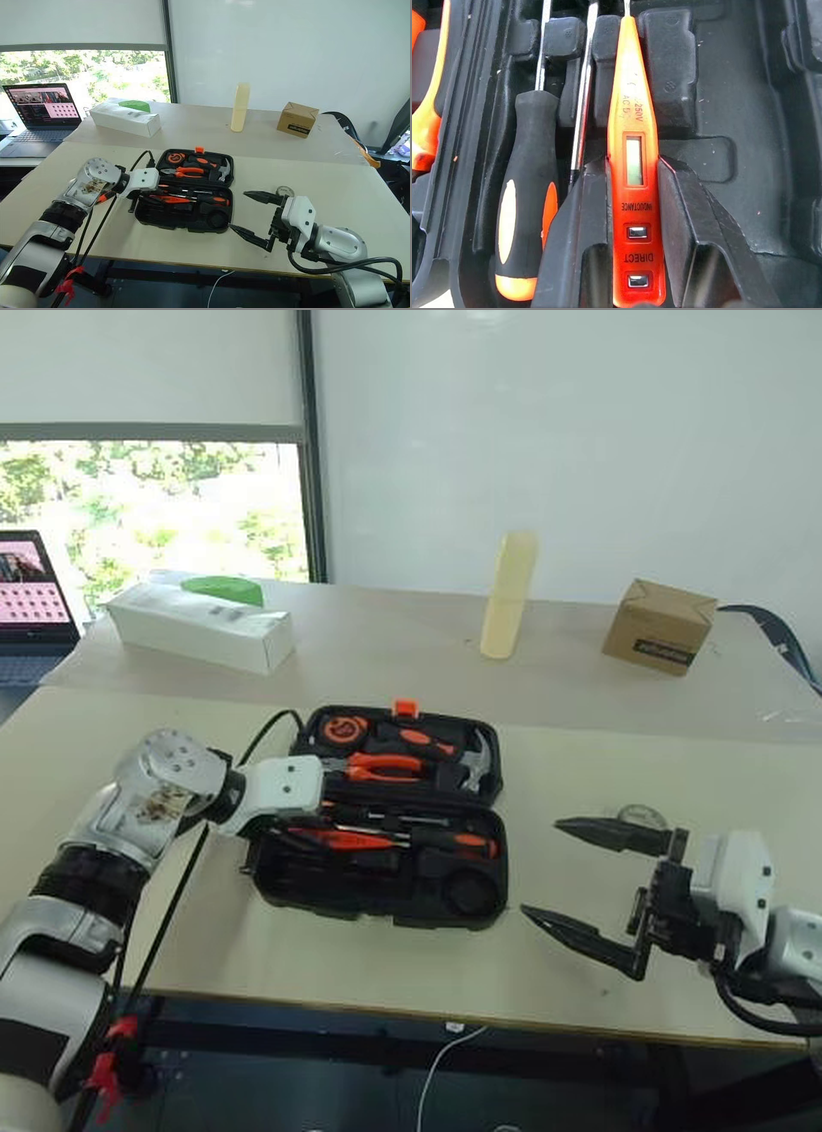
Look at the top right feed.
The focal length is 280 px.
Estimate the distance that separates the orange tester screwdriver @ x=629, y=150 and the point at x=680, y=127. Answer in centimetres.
2.7

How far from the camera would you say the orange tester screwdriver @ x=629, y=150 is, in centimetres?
9.4

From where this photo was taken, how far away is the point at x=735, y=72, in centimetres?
12.1

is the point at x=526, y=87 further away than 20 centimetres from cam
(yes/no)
No

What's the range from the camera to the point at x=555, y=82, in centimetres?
12.8

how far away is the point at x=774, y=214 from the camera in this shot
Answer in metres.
0.108

